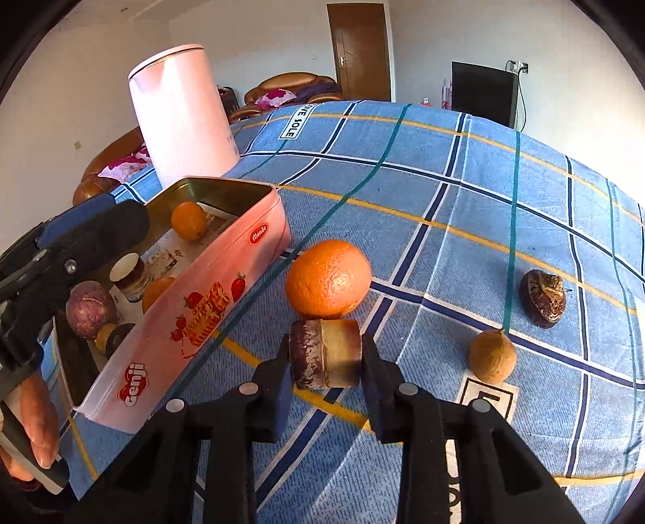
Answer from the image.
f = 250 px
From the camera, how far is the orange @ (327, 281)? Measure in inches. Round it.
5 in

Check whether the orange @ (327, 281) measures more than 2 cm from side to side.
yes

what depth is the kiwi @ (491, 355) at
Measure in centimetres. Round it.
9 cm

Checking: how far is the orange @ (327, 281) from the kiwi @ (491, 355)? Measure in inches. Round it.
3 in

